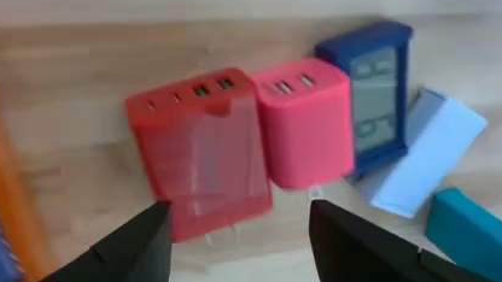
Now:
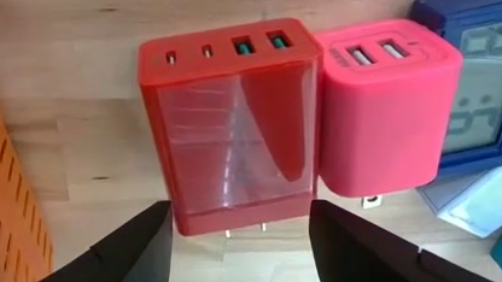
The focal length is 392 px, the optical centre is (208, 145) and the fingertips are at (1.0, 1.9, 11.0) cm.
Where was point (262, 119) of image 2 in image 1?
[222, 141]
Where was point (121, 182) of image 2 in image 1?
[113, 212]
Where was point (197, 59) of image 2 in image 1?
[169, 103]
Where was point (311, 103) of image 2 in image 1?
[255, 124]
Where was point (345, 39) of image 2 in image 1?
[272, 76]
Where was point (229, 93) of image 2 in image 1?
[196, 125]
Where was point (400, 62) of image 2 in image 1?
[311, 88]
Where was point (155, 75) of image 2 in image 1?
[140, 118]
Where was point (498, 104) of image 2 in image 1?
[392, 110]
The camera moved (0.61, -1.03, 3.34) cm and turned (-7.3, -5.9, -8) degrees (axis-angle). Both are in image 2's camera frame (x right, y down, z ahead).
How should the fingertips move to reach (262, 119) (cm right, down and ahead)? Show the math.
In image 1: (222, 141)
Lens distortion: small
Without the rotation = (222, 141) rotated by (7.3, 5.9, 8) degrees = (267, 95)
Disparity in y = 95 - 119 = -24 px
Pixels from centre = 95 - 145 = -50 px
Depth = (focal length * move down - pixels from centre * move ahead) / disparity = (392 * (-1.03) - (-50) * 3.34) / (-24) = (-403.76 - (-167)) / (-24) = -236.76 / (-24) = 9.9 cm
Right of the camera = (x - centre x) * depth / focal length = (262 - 208) * 9.9 / 392 = 1.4 cm
Down from the camera = (y - centre y) * depth / focal length = (119 - 145) * 9.9 / 392 = -0.7 cm
From the fingertips = (right, down, depth) - fingertips = (1.4, -0.7, 9.9) - (1.0, 1.9, 11.0) = (0.4, -2.6, -1.1) cm
Between the fingers? no
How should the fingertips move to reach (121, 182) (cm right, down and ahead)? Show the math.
In image 1: (113, 212)
Lens distortion: small
Without the rotation = (113, 212) rotated by (7.3, 5.9, 8) degrees = (151, 150)
Disparity in y = 150 - 182 = -32 px
Pixels from centre = 150 - 145 = 5 px
Depth = (focal length * move down - pixels from centre * move ahead) / disparity = (392 * (-1.03) - 5 * 3.34) / (-32) = (-403.76 - 16.7) / (-32) = -420.46 / (-32) = 13.1 cm
Right of the camera = (x - centre x) * depth / focal length = (121 - 208) * 13.1 / 392 = -2.9 cm
Down from the camera = (y - centre y) * depth / focal length = (182 - 145) * 13.1 / 392 = 1.2 cm
From the fingertips = (right, down, depth) - fingertips = (-2.9, 1.2, 13.1) - (1.0, 1.9, 11.0) = (-3.9, -0.7, 2.1) cm
Between the fingers? no
